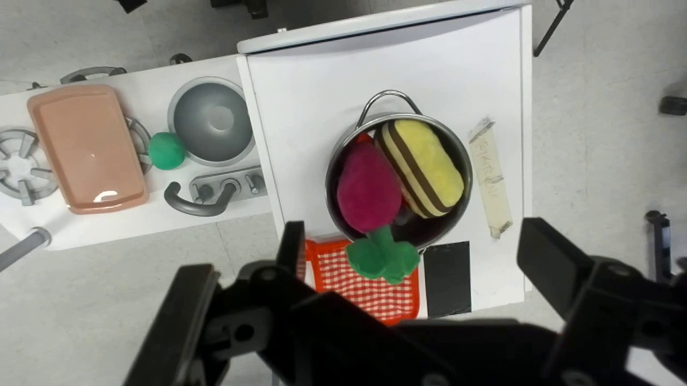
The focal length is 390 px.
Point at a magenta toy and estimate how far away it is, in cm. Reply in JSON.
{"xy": [368, 187], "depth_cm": 29.6}
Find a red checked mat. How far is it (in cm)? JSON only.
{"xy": [365, 289], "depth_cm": 40.3}
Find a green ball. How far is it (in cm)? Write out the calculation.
Position in the image: (166, 150)
Edge pixels: (167, 132), (167, 170)
Span in the image = 170 - 132 = 38 px
Real span ≈ 6.7 cm
Distance = focal length · real span / span in the image = 390 · 6.7 / 38 = 68.8 cm
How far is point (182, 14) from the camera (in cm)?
106.6
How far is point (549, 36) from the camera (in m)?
1.056
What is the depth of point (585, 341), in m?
0.076
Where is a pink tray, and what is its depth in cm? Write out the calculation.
Position in the image: (91, 150)
Edge pixels: (67, 86), (109, 212)
Span in the image = √((109 - 67)² + (212 - 86)²) = 133 px
Real span ≈ 22.8 cm
Distance = focal length · real span / span in the image = 390 · 22.8 / 133 = 66.9 cm
